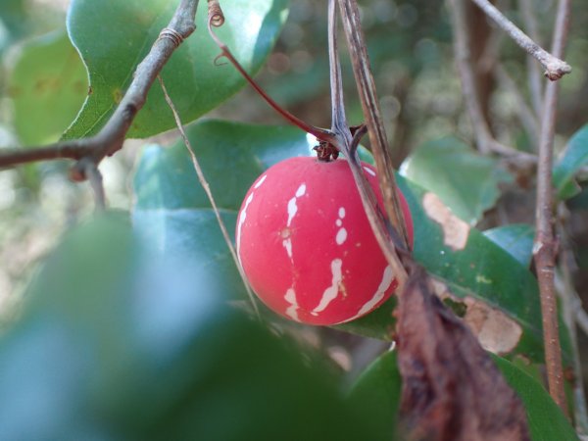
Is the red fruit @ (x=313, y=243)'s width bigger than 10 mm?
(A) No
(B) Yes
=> B
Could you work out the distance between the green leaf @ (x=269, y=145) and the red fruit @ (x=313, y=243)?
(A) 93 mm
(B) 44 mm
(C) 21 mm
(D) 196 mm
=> B
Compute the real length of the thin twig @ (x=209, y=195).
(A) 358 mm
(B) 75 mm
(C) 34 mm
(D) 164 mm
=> C
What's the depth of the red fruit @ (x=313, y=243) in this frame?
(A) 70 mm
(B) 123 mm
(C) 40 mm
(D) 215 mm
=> B
